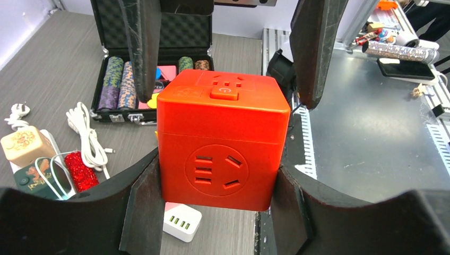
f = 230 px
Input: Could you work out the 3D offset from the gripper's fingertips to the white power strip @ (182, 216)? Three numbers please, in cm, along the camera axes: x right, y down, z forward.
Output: (-0.5, 0.0, -10.3)
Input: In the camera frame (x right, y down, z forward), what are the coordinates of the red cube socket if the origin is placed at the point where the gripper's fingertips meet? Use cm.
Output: (0.3, -2.6, -5.1)
